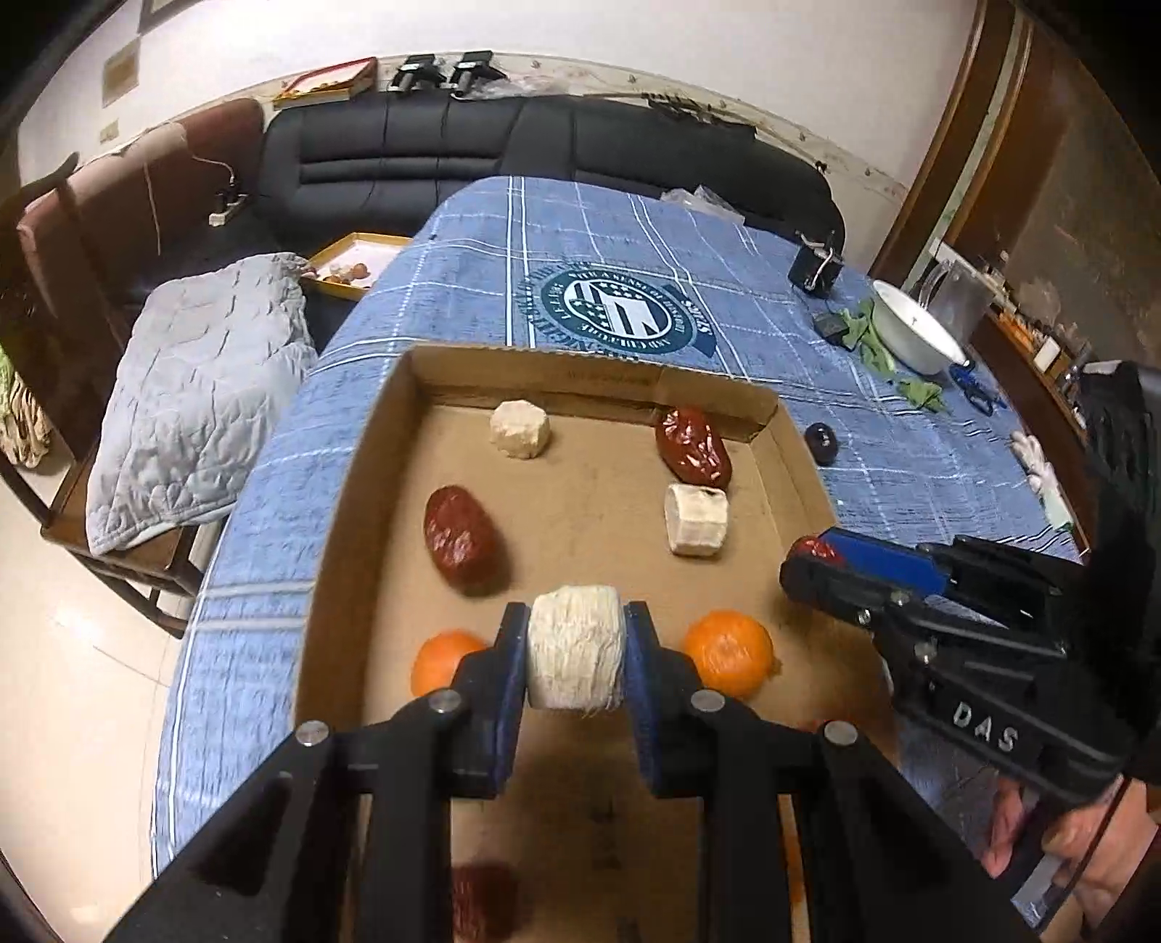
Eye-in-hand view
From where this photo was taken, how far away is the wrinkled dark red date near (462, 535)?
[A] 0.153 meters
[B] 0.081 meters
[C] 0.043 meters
A
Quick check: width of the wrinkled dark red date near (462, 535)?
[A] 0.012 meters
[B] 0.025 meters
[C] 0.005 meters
B
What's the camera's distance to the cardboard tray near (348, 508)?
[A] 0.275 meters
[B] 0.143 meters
B
